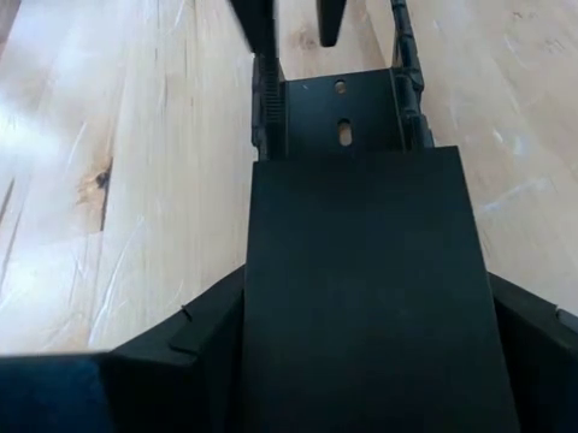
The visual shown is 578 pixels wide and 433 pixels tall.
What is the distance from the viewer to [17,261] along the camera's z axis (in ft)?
0.578

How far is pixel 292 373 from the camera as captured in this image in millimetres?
73

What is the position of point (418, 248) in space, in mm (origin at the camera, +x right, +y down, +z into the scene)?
(27, 7, 79)

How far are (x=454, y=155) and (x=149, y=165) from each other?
13.8cm

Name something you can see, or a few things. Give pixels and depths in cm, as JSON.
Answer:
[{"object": "flat black plate", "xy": [357, 241], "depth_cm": 8.2}]

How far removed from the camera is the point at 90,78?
22.4 cm

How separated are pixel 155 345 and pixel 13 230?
160 millimetres

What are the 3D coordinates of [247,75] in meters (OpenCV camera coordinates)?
(-0.020, -0.069, 0.192)

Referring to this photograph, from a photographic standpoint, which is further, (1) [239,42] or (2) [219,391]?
(1) [239,42]

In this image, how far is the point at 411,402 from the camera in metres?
0.067

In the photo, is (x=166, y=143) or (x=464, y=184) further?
(x=166, y=143)

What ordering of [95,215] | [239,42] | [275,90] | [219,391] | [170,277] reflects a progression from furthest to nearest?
[239,42]
[95,215]
[170,277]
[275,90]
[219,391]

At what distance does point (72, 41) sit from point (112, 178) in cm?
12.0

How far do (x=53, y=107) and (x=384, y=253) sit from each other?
21.3 cm

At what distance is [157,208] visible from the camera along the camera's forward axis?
169mm

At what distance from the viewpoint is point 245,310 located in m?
0.080

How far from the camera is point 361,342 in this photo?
0.073 m

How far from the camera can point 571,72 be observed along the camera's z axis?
0.143m
